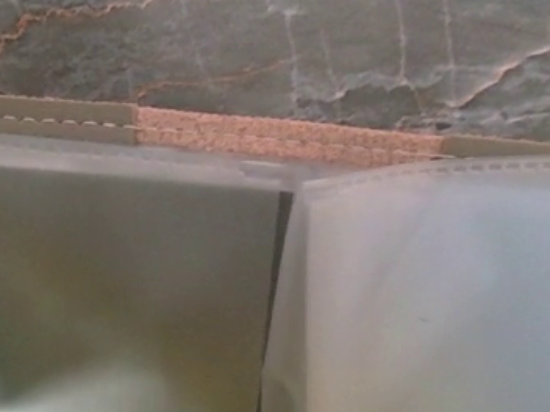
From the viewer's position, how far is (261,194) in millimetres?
83

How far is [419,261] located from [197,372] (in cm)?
3.5

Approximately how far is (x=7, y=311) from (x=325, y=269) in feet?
0.15

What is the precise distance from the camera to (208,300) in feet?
0.28

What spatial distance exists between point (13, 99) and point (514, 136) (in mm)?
73

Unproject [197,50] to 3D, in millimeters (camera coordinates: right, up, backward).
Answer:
(-11, 22, -90)

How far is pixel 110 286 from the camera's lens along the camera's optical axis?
0.09 metres

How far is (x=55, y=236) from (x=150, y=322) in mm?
18

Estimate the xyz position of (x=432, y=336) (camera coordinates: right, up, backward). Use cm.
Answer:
(2.1, -1.8, -8.1)

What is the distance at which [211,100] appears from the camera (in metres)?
0.09

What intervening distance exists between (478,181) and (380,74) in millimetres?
20

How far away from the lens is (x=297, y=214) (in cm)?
8.3

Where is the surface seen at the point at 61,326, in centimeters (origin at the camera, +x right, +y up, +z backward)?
(-3.1, -1.8, -8.7)

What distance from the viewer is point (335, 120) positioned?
8.8 cm

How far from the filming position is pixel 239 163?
0.286 ft

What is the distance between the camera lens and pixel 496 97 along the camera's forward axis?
8.4 centimetres

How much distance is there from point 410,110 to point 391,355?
3.4 centimetres

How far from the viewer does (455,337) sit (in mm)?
80
